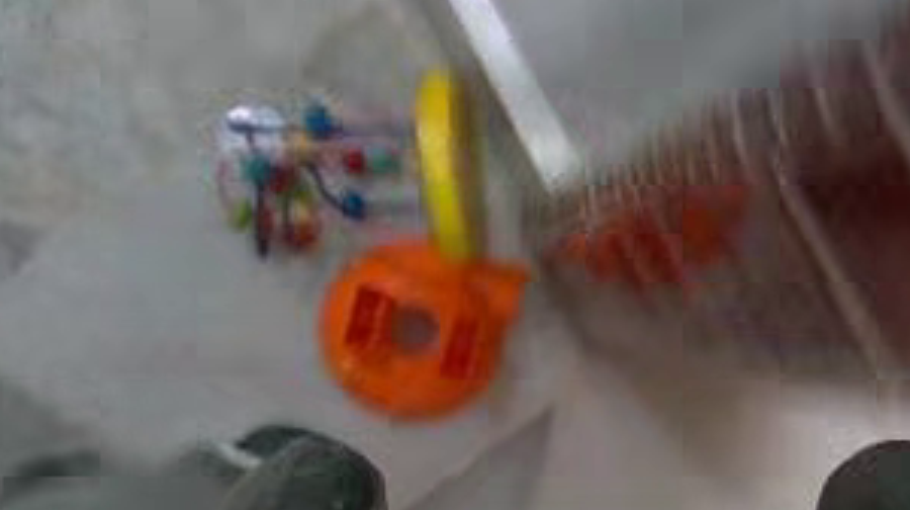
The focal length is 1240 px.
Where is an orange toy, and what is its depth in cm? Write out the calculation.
Position in the image: (417, 320)
Edges: (325, 300), (499, 354)
Span in the image = √((499 − 325)² + (354 − 300)²) = 182 px
True span ≈ 9.0 cm
Depth = focal length × true span / span in the image = 1240 × 9.0 / 182 = 61.3 cm
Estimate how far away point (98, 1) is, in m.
0.614
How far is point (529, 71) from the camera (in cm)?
53.2
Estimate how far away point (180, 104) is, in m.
0.622
